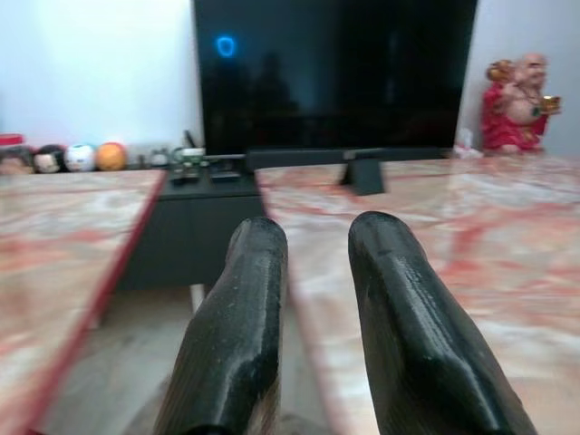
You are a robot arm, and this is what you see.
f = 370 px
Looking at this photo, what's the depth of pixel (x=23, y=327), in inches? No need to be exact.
13 inches
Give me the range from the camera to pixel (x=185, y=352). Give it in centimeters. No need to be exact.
6 centimeters
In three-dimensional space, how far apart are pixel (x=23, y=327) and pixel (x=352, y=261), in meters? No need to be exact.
0.35 meters
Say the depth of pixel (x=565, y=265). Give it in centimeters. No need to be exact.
41 centimeters
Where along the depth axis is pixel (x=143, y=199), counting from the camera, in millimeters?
666 millimeters
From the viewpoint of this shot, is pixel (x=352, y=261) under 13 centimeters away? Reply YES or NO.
YES
